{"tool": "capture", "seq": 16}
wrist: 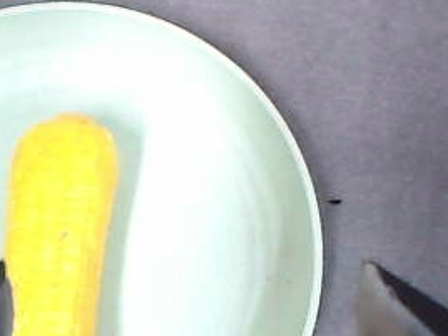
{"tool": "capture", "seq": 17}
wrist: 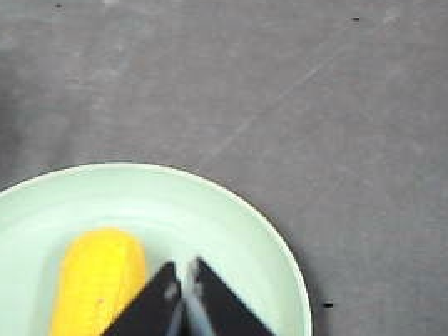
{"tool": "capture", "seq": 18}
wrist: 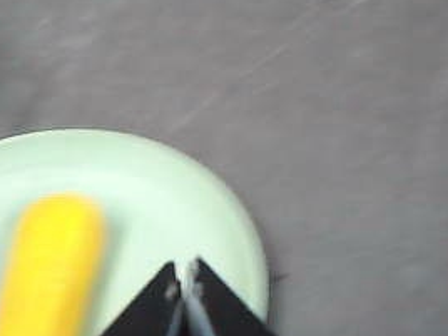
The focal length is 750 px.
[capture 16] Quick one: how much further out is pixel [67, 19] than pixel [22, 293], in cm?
4.8
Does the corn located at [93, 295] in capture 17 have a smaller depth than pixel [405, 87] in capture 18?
yes
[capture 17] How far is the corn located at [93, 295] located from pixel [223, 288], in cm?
23.0
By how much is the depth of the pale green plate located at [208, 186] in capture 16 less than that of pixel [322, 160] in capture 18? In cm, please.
12.6
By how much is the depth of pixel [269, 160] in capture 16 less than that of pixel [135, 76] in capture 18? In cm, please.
18.3
